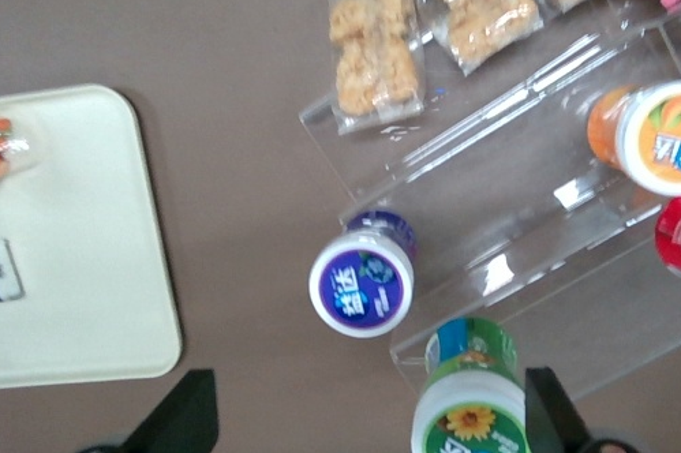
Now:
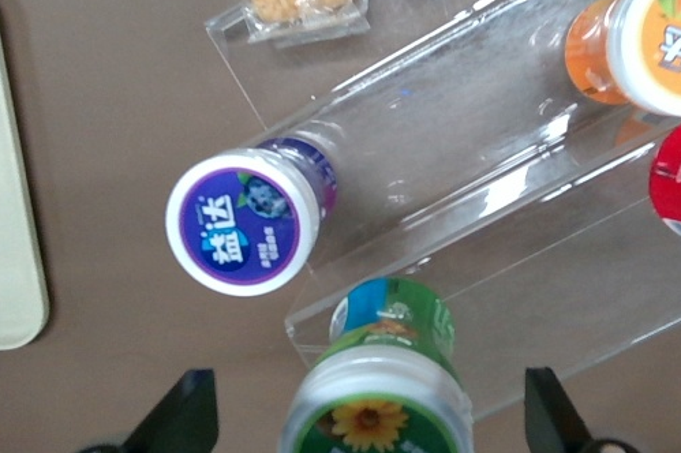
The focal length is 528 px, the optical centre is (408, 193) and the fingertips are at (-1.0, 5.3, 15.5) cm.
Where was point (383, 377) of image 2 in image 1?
[475, 391]
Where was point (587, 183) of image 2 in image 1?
[609, 240]
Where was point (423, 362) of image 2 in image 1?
[499, 379]
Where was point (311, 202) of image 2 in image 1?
[408, 267]
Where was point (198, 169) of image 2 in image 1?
[331, 250]
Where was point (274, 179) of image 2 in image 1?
[384, 255]
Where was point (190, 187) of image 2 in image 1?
[326, 264]
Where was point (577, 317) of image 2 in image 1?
[609, 339]
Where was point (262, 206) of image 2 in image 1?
[377, 275]
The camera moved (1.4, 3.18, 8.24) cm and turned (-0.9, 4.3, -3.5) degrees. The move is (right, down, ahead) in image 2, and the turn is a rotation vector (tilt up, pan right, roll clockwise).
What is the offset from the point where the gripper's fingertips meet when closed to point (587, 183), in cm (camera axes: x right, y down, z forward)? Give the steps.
Match in image 1: (609, 240)
Lens distortion: small
Corrected for the turn = (609, 240) rotated by (0.9, -4.3, 3.5) degrees = (562, 241)
Parallax in y = 241 - 183 = 58 px
Pixels from centre = 241 - 193 = 48 px
Depth = (focal length * move down - pixels from centre * move ahead) / parallax = (528 * 3.18 - 48 * 8.24) / 58 = (1679.04 - 395.52) / 58 = 1283.52 / 58 = 22.1 cm
Right of the camera = (x - centre x) * depth / focal length = (587 - 408) * 22.1 / 528 = 7.5 cm
Down from the camera = (y - centre y) * depth / focal length = (183 - 193) * 22.1 / 528 = -0.4 cm
From the fingertips = (right, down, depth) - fingertips = (7.5, -0.4, 22.1) - (-1.0, 5.3, 15.5) = (8.5, -5.7, 6.6) cm
Would closing now pinch that exact spot? no
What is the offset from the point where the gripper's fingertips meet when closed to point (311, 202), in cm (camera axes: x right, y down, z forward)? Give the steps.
Match in image 1: (408, 267)
Lens distortion: small
Corrected for the turn = (408, 267) rotated by (0.9, -4.3, 3.5) degrees = (364, 257)
Parallax in y = 257 - 202 = 55 px
Pixels from centre = 257 - 193 = 64 px
Depth = (focal length * move down - pixels from centre * move ahead) / parallax = (528 * 3.18 - 64 * 8.24) / 55 = (1679.04 - 527.36) / 55 = 1151.68 / 55 = 20.9 cm
Right of the camera = (x - centre x) * depth / focal length = (311 - 408) * 20.9 / 528 = -3.8 cm
Down from the camera = (y - centre y) * depth / focal length = (202 - 193) * 20.9 / 528 = 0.4 cm
From the fingertips = (right, down, depth) - fingertips = (-3.8, 0.4, 20.9) - (-1.0, 5.3, 15.5) = (-2.8, -4.9, 5.4) cm
Would closing now pinch that exact spot? no
